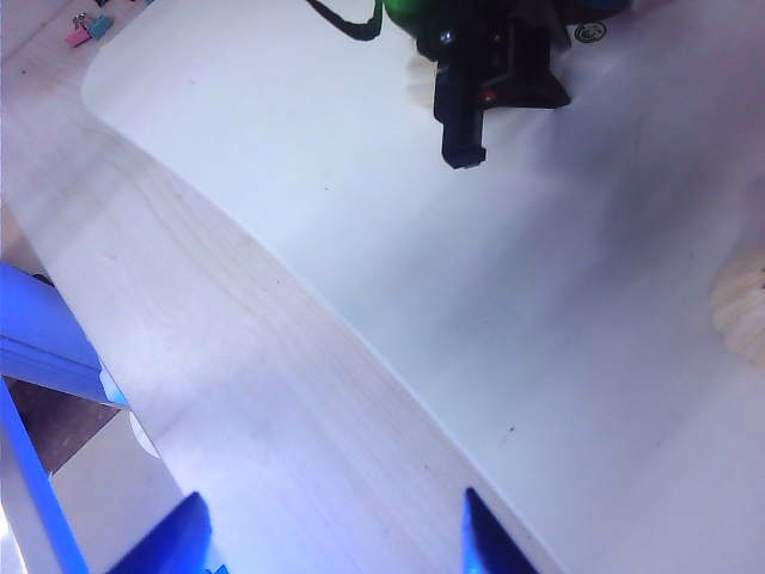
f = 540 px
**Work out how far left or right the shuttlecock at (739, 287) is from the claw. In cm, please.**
Right by 16.4 centimeters.

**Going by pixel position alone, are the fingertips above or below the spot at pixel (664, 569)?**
Above.

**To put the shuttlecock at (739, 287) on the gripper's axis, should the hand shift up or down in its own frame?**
Down.

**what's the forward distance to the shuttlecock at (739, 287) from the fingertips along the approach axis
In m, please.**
0.151 meters.

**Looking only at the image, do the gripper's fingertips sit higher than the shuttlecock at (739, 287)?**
No.

